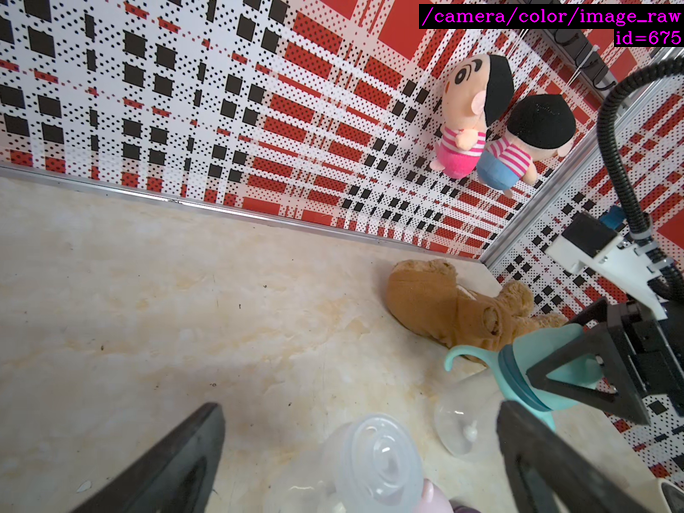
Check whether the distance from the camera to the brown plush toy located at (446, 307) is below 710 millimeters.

Yes

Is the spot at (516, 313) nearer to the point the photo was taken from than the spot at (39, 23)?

No

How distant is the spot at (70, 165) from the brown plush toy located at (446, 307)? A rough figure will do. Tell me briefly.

563 millimeters

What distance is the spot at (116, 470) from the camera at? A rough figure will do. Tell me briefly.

It's roughly 221 millimeters from the lens.

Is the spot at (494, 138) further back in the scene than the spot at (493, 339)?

Yes

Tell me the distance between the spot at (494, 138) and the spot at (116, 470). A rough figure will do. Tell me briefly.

Approximately 727 millimeters.

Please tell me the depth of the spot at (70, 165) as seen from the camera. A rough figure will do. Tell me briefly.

Looks like 421 millimeters.

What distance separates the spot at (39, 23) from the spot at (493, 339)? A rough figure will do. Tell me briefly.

That's roughly 655 millimeters.

